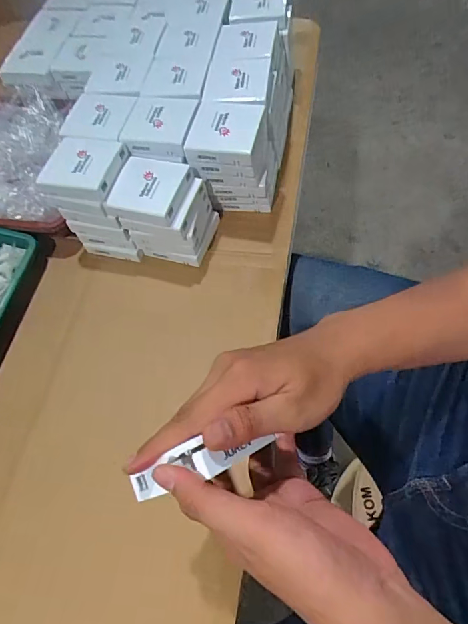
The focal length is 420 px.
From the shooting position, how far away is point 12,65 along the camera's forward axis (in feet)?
2.15

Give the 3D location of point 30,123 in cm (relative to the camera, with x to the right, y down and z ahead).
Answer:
(-31.4, -29.2, 65.0)

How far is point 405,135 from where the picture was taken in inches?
66.93

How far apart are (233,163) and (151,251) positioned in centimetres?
15.9

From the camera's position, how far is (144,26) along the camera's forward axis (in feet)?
2.09

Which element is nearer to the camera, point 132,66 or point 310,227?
point 132,66

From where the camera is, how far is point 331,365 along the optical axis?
294 millimetres

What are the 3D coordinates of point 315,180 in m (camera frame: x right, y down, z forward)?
(0.307, -0.499, 1.595)

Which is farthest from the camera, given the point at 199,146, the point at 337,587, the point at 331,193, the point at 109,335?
the point at 331,193

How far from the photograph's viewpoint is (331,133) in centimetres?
168.5

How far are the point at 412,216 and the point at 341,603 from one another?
1.55m

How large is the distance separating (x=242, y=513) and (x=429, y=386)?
260mm

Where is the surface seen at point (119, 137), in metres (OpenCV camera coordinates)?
(-0.142, -0.217, 0.523)

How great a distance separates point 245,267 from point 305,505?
0.34 m

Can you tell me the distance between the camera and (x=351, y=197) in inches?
62.57

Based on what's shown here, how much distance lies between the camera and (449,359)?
35.3cm

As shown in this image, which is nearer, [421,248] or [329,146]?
[421,248]

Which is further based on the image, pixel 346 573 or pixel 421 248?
pixel 421 248

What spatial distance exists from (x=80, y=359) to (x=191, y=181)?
0.893ft

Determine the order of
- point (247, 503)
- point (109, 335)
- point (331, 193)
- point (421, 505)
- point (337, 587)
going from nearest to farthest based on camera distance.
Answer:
point (337, 587), point (247, 503), point (421, 505), point (109, 335), point (331, 193)

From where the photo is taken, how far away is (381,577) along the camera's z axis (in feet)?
0.72

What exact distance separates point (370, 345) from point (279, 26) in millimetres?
530

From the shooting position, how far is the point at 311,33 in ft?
2.70
